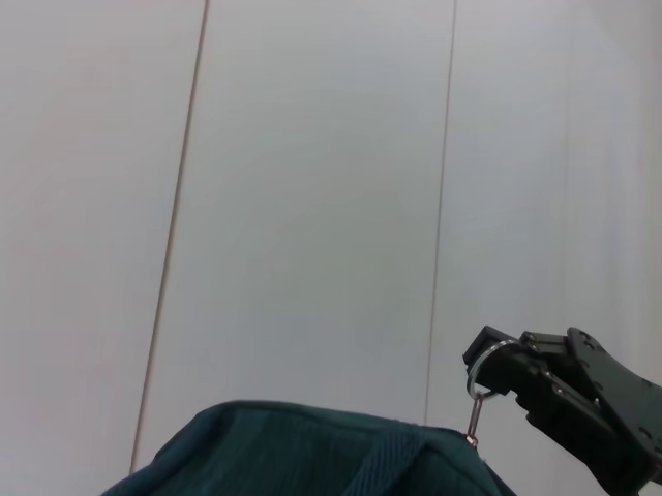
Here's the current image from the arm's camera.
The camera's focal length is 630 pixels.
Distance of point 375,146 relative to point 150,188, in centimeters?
29.8

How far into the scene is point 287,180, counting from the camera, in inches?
23.8

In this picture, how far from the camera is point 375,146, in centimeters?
71.0

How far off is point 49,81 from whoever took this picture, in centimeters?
44.1

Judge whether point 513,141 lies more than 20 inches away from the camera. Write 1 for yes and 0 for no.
1

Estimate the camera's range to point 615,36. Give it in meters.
1.327

